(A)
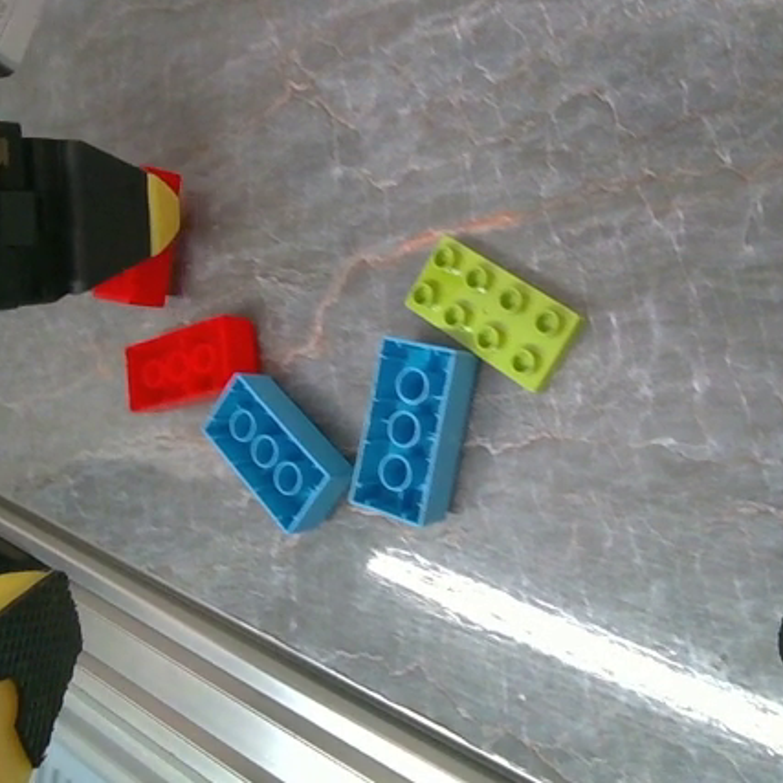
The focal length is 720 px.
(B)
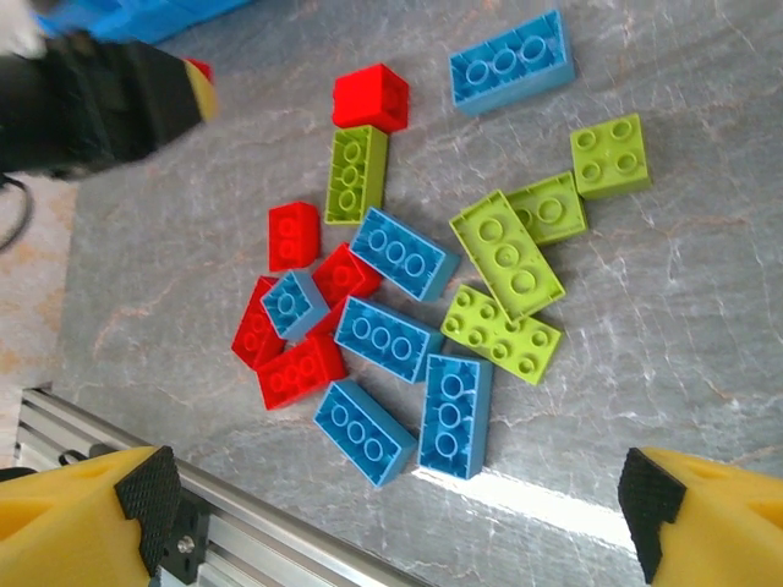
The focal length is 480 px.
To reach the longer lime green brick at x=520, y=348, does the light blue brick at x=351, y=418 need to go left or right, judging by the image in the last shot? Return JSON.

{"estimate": "right"}

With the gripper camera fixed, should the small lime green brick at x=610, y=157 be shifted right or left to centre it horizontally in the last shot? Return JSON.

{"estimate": "left"}

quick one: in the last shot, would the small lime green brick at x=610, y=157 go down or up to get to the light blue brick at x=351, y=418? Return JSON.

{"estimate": "down"}

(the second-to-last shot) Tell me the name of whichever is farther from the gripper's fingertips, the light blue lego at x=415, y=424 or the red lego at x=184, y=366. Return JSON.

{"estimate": "red lego"}

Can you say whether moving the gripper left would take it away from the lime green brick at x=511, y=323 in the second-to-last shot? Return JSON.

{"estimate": true}

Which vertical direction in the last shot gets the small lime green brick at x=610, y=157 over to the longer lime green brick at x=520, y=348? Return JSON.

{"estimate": "down"}

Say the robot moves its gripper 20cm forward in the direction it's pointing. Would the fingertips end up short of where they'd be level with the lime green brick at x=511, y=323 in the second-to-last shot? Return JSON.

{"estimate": false}

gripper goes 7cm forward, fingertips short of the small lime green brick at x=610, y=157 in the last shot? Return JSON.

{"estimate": true}

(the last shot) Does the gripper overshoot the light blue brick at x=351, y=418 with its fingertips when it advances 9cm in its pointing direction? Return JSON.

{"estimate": false}

